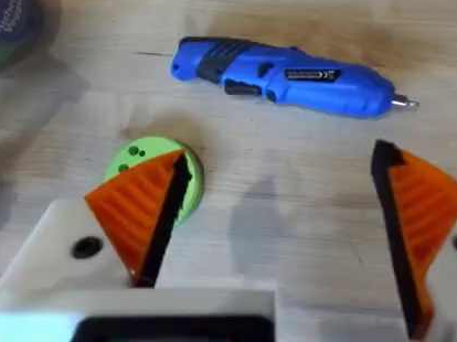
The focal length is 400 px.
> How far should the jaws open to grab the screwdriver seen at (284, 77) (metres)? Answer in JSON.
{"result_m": 0.052}
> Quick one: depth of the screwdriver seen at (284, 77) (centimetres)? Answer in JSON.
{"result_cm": 36.2}
